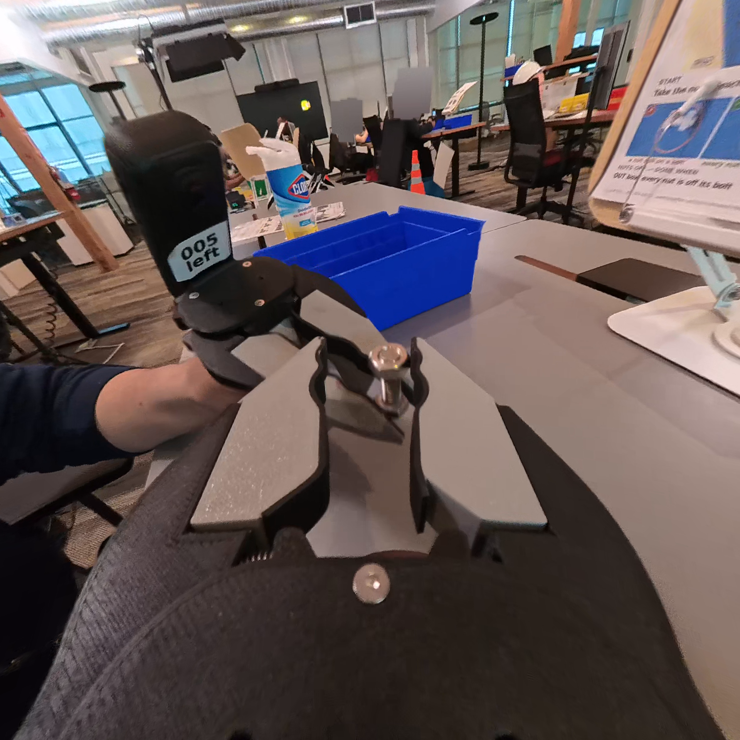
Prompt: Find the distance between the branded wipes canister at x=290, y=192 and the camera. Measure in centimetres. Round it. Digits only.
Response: 70

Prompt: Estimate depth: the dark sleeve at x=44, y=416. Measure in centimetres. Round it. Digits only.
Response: 29

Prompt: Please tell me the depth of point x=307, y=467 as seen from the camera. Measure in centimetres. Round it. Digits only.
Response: 7

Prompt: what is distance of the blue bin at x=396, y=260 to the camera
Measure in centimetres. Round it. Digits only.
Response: 37

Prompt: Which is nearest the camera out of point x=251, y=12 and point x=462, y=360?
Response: point x=462, y=360

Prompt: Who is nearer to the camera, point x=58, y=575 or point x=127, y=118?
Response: point x=58, y=575

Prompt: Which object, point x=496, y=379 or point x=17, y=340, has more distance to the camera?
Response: point x=17, y=340

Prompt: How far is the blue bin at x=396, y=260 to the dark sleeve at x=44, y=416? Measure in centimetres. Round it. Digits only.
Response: 39

